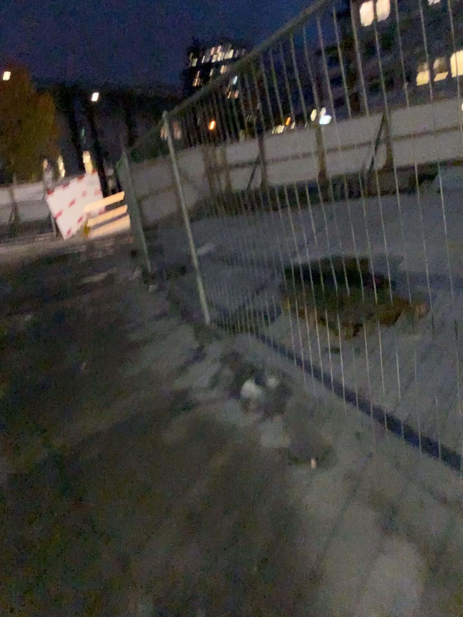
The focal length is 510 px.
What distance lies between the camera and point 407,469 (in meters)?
2.24

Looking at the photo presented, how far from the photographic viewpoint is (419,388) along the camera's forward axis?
10.1 feet

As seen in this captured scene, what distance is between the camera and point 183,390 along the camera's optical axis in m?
3.85

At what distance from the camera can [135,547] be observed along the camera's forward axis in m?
2.21

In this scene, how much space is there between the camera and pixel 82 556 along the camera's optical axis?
2213 mm

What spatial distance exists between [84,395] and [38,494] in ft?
4.52

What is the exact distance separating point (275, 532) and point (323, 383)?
2.61 ft

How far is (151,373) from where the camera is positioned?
4324mm

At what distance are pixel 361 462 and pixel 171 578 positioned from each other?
102 cm

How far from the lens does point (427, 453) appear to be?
95.6 inches

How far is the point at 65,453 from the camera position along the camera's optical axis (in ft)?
10.5

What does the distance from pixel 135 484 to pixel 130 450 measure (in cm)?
40

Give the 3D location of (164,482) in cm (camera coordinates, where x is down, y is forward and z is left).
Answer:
(94, 266, 35)

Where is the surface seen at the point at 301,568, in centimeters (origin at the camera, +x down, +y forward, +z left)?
(100, 192, -27)

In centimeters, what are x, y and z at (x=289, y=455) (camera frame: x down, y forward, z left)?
(80, 267, -31)

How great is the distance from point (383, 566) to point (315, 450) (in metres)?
0.83

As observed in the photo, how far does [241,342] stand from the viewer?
3758 millimetres

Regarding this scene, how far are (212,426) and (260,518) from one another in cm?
98
